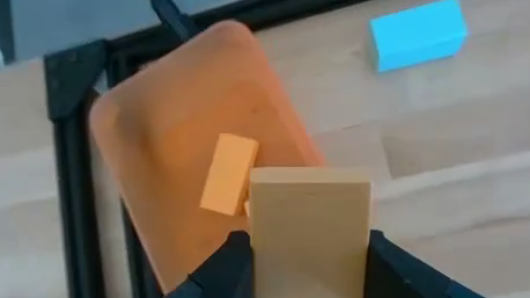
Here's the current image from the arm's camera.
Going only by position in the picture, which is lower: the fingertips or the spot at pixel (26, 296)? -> the spot at pixel (26, 296)
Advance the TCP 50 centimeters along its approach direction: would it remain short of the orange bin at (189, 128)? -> nope
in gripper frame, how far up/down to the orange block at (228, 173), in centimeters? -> 3.1 centimeters down
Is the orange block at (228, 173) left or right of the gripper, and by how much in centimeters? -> 4.4 centimeters left
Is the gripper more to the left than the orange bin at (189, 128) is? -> nope
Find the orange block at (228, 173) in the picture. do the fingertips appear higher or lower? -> lower
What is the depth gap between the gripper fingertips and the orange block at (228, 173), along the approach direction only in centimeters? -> 17.7 centimeters
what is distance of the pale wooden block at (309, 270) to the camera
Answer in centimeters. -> 9.4 centimeters
